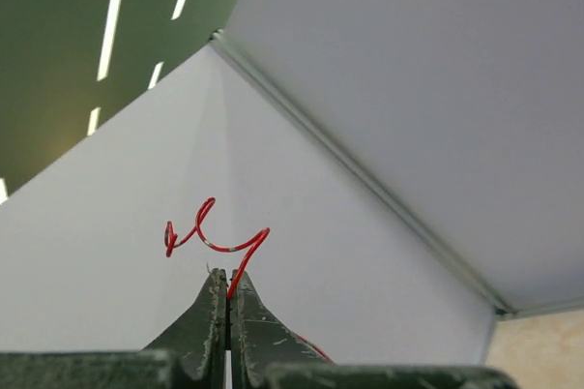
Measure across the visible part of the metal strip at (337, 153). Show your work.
Physical size ≈ 96.2 cm
Opposite edges: (212, 35), (505, 312)
Size in pixels = √((505 - 212)² + (312 - 35)²) = 403 px
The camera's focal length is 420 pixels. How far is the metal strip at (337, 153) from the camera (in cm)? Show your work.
Depth = focal length · physical size / size in pixels = 420 · 96.2 / 403 = 100.3 cm
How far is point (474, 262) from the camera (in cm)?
98.1
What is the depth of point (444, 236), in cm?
98.2
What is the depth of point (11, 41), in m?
2.388
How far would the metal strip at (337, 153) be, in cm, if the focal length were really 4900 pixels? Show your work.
Depth = focal length · physical size / size in pixels = 4900 · 96.2 / 403 = 1169.7 cm
